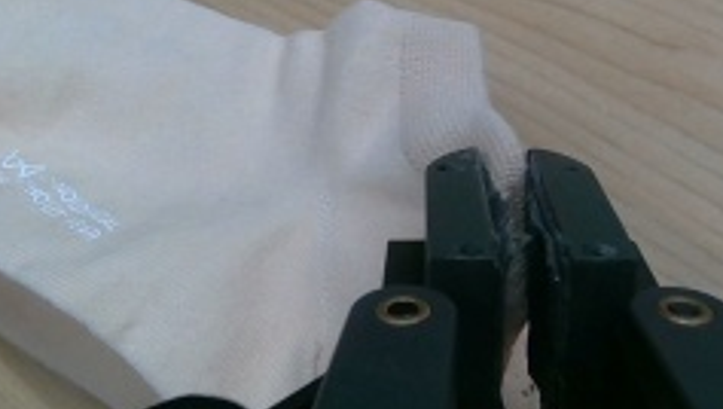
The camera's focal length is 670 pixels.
How far is the sock located at x=154, y=154 from me, looking through this camera?
1) 3.4 in 2) 8.8 in 3) 14.1 in 4) 5.4 in
Answer: 4)
Pixel x=404, y=141 or pixel x=25, y=65, farther from camera?
1) pixel x=25, y=65 2) pixel x=404, y=141
Answer: 1)
Need depth of pixel x=236, y=7 from the camera.
1) 16.5 in 2) 9.0 in
Answer: 2)
Could you estimate how far pixel x=65, y=41 is from the camera?
1) 2.9 in 2) 12.3 in 3) 5.9 in
Answer: 3)
How much further away from here is pixel x=248, y=59 than pixel x=392, y=270?
1) 1.2 in 2) 5.7 in 3) 2.6 in 4) 0.6 in
Answer: 3)
Depth reading at pixel x=498, y=169?
1) 19.7 in 2) 3.8 in 3) 11.4 in 4) 6.6 in
Answer: 2)
Please give distance of the sock located at x=154, y=154 from pixel x=236, y=7.
1) 1.5 in 2) 2.5 in 3) 4.2 in
Answer: 3)
Using depth, how far is pixel x=392, y=270 from pixel x=498, y=169?
Answer: 1.0 in
